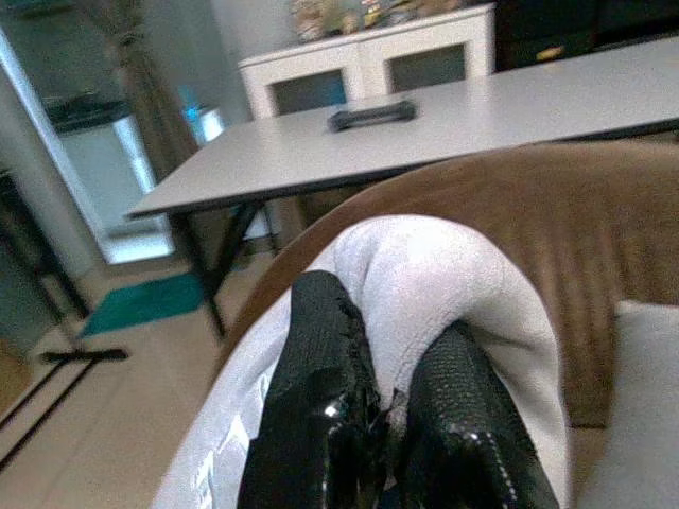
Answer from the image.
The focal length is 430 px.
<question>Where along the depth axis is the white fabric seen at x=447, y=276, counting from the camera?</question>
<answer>2.8 in</answer>
